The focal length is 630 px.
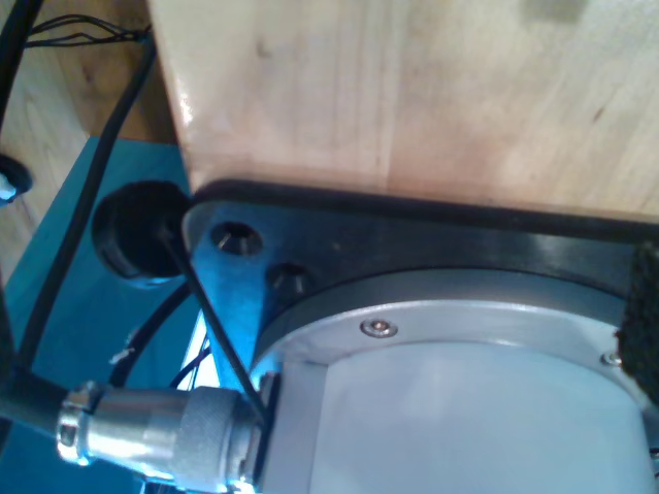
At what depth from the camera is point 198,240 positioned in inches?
5.18

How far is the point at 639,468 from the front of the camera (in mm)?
131

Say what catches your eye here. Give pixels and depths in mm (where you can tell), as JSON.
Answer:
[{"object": "wooden tabletop", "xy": [412, 92], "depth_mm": 103}, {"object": "rough black strip", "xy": [644, 309]}]

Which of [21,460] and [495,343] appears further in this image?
[21,460]

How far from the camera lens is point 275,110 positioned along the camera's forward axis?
11.0 centimetres

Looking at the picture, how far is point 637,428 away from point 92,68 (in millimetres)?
930

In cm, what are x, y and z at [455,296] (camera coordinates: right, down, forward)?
(2.4, 1.0, 12.2)

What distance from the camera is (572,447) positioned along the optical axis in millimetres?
123

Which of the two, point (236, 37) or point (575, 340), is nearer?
point (236, 37)

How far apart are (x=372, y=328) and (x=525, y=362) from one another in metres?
0.032

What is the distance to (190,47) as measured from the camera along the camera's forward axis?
0.336 feet

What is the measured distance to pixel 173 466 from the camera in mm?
140

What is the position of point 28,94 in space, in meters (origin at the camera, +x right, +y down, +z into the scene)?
(-0.459, -0.233, 0.966)

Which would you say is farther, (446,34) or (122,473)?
(122,473)

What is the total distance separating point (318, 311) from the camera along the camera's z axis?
13.6 centimetres

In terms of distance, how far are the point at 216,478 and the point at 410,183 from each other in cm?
7.7

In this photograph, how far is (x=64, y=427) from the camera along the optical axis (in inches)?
5.66

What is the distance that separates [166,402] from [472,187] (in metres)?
0.085
